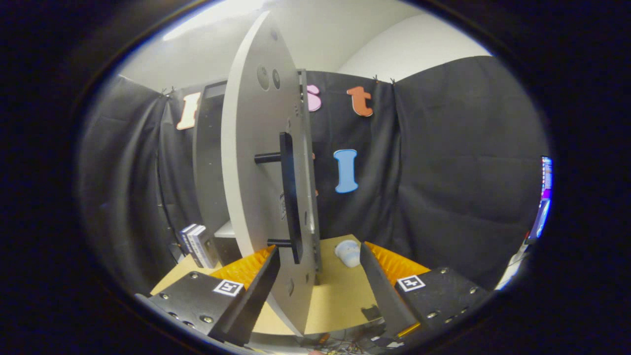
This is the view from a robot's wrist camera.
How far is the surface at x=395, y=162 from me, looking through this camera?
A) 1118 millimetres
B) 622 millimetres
A) 1118 millimetres
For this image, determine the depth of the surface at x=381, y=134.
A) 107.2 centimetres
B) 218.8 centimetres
A) 107.2 centimetres
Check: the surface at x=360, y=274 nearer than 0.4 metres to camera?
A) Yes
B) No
B) No
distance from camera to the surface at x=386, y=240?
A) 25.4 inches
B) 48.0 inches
B) 48.0 inches
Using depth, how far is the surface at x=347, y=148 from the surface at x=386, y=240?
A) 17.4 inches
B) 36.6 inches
B) 36.6 inches
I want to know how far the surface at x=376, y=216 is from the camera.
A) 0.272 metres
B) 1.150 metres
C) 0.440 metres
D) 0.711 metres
B) 1.150 metres
